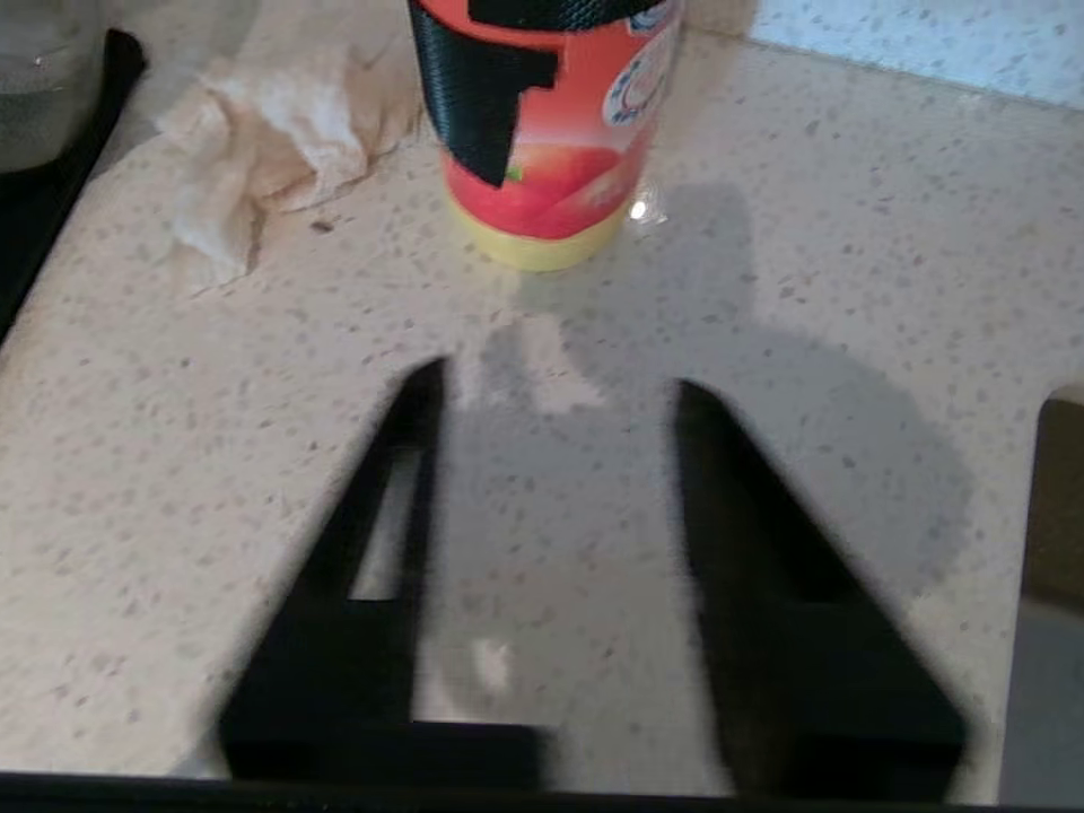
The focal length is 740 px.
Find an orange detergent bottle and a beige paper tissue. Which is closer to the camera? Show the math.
Orange detergent bottle: pixel (543, 69), depth: about 13.7 cm
Beige paper tissue: pixel (287, 125), depth: about 20.5 cm
Depths: 13.7 < 20.5
Closer to the camera: orange detergent bottle
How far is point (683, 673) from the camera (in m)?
0.17
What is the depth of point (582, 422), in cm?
19.1
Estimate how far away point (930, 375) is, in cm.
19.2
